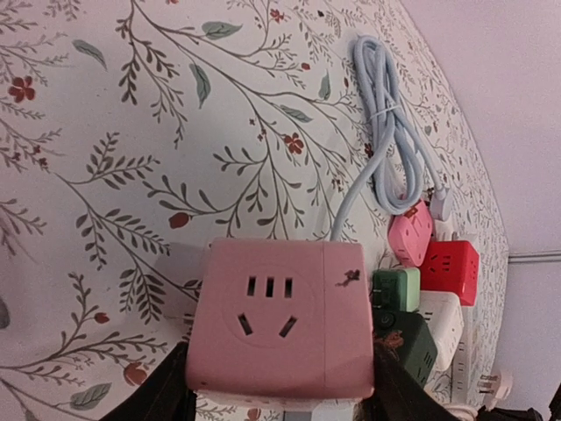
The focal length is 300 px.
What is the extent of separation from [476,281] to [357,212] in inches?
6.91

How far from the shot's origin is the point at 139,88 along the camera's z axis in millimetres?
133

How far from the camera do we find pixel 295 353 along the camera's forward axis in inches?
3.40

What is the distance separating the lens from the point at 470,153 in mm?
504

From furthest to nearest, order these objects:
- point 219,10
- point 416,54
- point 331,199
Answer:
point 416,54
point 331,199
point 219,10

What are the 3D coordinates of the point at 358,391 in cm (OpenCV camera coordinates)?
(2.4, 5.5, 7.6)

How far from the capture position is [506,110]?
45.3 centimetres

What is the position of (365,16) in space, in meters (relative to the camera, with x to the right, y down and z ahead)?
(0.104, -0.225, 0.294)

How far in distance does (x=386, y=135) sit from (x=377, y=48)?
104 mm

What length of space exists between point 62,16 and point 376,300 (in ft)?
0.957

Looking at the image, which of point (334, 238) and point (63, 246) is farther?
point (334, 238)

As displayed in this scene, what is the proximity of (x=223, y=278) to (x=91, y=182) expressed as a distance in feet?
0.243

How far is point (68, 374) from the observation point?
97mm

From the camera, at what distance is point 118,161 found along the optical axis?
0.125 m

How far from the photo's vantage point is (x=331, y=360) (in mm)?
84

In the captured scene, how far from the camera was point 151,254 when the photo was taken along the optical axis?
0.431 ft

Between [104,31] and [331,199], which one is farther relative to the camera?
[331,199]

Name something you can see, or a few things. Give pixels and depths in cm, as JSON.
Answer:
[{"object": "pink cube", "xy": [280, 325], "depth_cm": 9.4}]
